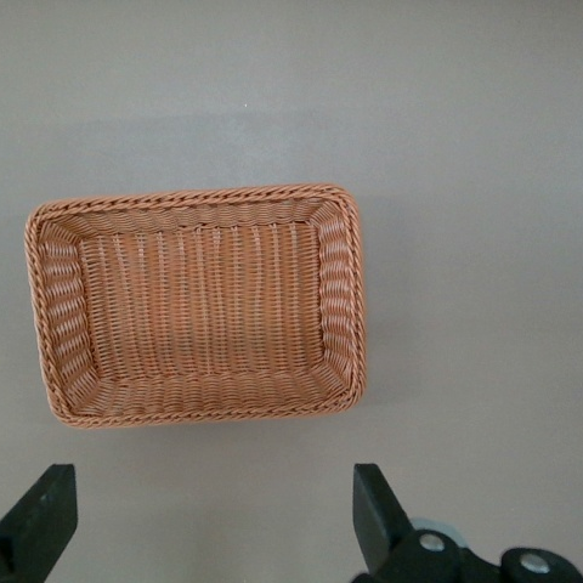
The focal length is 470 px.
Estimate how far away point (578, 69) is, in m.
0.519
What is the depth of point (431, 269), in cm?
55.0
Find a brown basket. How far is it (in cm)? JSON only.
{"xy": [188, 304], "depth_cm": 54.6}
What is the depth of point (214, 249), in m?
0.538
